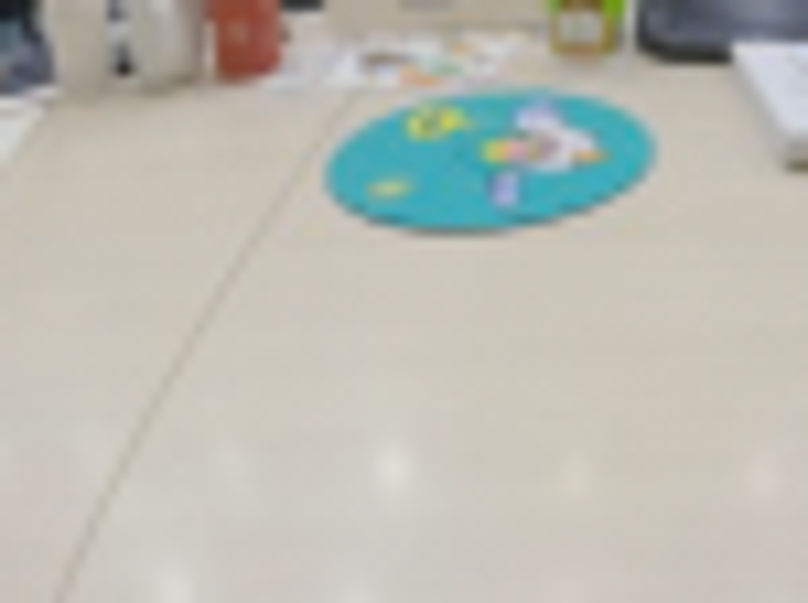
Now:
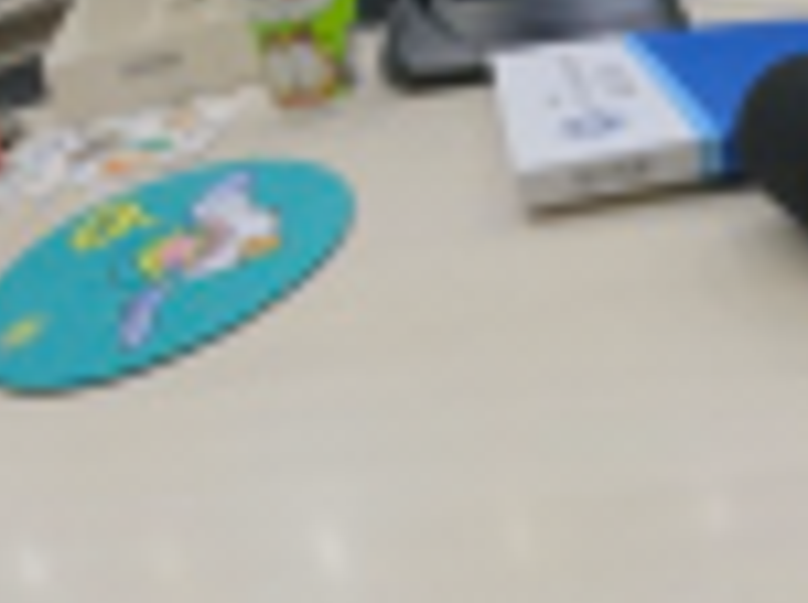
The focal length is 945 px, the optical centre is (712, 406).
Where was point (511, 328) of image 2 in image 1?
[794, 234]
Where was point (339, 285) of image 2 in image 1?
[659, 192]
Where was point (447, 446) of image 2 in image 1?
[770, 295]
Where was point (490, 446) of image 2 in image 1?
[797, 298]
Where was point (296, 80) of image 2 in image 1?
[577, 36]
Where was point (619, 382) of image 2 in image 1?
out of view
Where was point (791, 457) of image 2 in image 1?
out of view
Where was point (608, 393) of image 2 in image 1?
out of view
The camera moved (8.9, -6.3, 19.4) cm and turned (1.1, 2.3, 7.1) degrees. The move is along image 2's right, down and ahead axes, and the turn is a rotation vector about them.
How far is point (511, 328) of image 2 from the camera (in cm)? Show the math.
In image 1: (794, 234)
Lens distortion: small
With the camera's turn undone = (794, 234) rotated by (-1.1, -2.3, -7.1) degrees = (735, 247)
Parallax in x = 735 - 511 = 224 px
Pixels from centre = 735 - 712 = 23 px
Depth = (focal length · move right - pixels from centre · move ahead) / parallax = (945 · 8.9 - 23 · 19.4) / 224 = (8410.5 - 446.2) / 224 = 7964.3 / 224 = 35.6 cm
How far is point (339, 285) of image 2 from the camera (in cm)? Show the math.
In image 1: (659, 192)
Lens distortion: too large to triangulate
Depth by eye ≈ 38.1 cm
